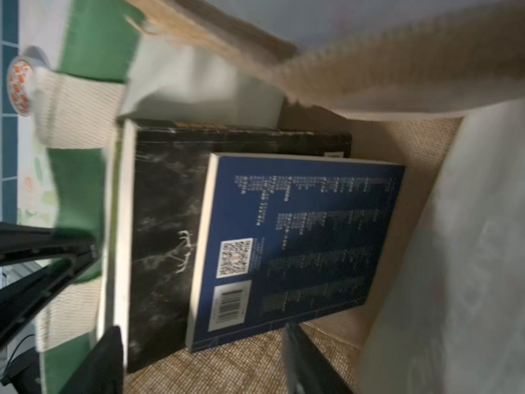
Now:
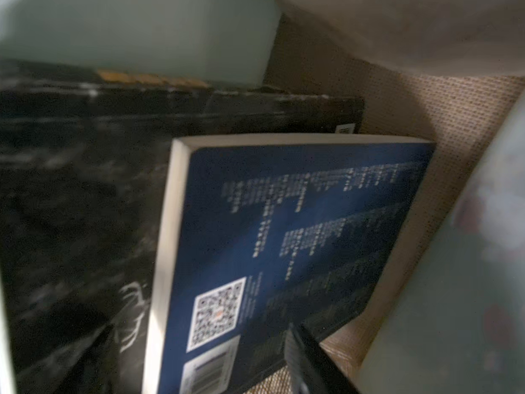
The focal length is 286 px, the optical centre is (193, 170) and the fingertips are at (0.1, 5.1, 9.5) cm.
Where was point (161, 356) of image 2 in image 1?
[201, 275]
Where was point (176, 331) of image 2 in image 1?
[210, 260]
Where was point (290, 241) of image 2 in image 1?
[283, 220]
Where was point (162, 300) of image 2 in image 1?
[203, 238]
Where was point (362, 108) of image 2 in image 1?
[349, 142]
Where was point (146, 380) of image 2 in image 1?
[193, 290]
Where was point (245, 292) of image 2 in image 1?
[253, 248]
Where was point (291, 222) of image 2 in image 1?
[281, 207]
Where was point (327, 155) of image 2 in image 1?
[303, 167]
